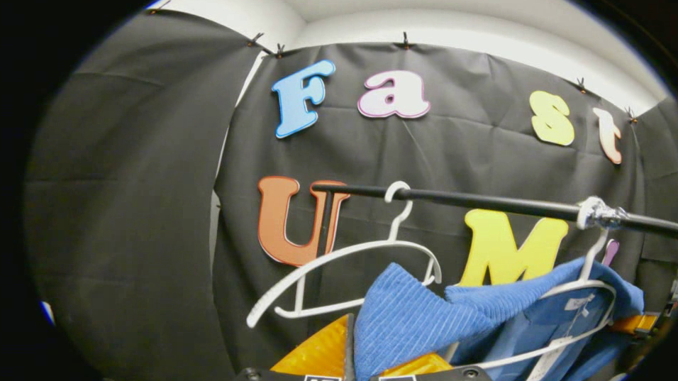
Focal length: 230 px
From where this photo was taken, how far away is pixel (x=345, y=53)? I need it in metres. Approx. 0.674 m.
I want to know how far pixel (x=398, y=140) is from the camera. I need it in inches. Approx. 22.0 in.
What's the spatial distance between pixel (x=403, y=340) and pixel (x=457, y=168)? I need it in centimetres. Approx. 51.9 cm.
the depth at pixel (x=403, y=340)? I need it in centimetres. Approx. 8.0 cm.
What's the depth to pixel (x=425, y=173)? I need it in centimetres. Approx. 52.5 cm.
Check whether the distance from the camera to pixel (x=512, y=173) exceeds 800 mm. No.
